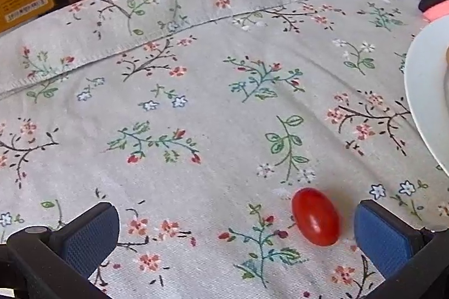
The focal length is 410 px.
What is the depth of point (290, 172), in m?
0.219
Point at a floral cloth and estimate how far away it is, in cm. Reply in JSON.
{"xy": [191, 97], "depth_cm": 25.6}
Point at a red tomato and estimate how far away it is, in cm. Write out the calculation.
Position in the image: (316, 215)
Endpoints: (297, 227), (334, 207)
Span in the image = sqrt((334 - 297)^2 + (227 - 207)^2) = 42 px
True span: about 2.0 cm
Depth = focal length * true span / span in the image = 410 * 2.0 / 42 = 19.5 cm
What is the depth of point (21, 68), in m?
0.262
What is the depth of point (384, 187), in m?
0.209
